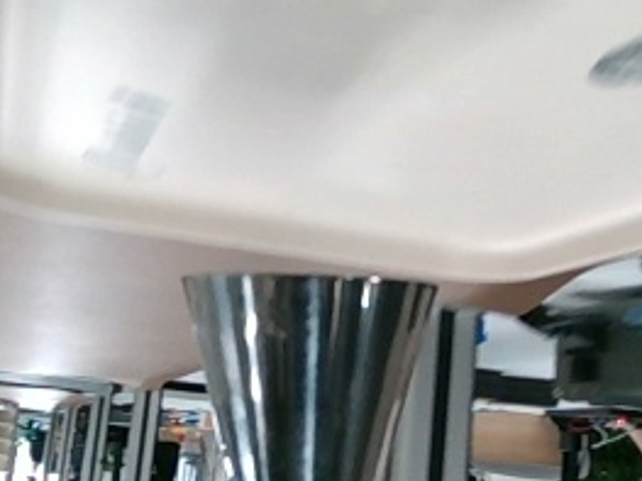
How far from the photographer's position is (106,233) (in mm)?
449

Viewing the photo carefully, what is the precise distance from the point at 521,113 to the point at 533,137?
0.065 feet

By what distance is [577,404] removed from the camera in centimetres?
54.6

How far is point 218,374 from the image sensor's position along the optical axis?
0.450 feet

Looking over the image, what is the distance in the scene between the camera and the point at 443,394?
1.679ft

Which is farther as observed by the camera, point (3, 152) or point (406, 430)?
point (406, 430)

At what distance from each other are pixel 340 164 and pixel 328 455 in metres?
0.18

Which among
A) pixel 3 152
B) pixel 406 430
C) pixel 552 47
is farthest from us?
pixel 406 430

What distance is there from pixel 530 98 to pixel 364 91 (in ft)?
0.14

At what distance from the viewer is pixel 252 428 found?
134 mm

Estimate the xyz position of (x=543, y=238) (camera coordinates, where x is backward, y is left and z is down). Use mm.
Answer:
(-364, -86, -1)

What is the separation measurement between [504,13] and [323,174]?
130mm

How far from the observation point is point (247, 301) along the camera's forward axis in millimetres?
131

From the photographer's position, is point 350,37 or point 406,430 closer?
point 350,37

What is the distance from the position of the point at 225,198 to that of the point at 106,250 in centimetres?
15.4

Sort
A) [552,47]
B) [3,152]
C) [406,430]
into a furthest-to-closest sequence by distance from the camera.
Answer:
[406,430], [3,152], [552,47]

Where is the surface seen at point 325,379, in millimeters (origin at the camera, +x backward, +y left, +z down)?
(-130, -1, 19)

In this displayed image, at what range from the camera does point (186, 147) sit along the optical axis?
0.30 metres

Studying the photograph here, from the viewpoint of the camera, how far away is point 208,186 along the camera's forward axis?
13.55 inches

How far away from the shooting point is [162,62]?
0.23 m

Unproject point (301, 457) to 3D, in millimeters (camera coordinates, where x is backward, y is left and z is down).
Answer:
(-132, 3, 30)

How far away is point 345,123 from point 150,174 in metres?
0.10
